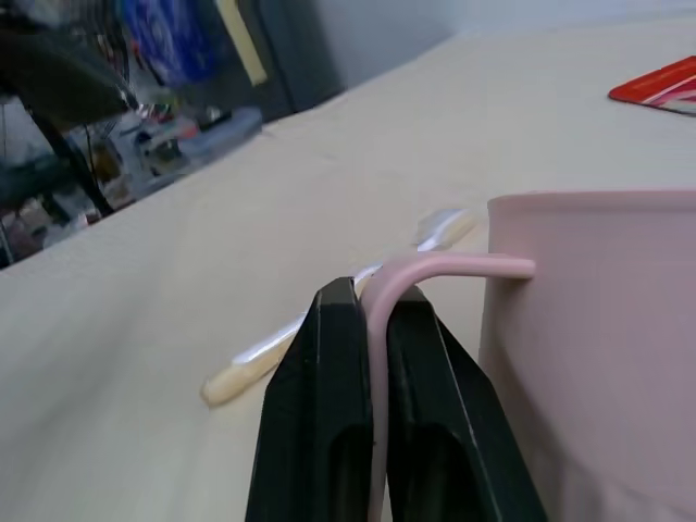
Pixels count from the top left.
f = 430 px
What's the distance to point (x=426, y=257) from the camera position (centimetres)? It's about 7.4 centimetres away.
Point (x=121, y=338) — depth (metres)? That's 0.305 metres.
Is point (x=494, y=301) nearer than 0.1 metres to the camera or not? Yes
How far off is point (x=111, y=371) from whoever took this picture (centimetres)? Its depth is about 27.5 centimetres.
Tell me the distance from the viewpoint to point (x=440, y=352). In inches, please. Its depth is about 2.6 inches.
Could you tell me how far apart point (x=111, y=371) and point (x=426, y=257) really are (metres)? That's roughly 0.268 metres.
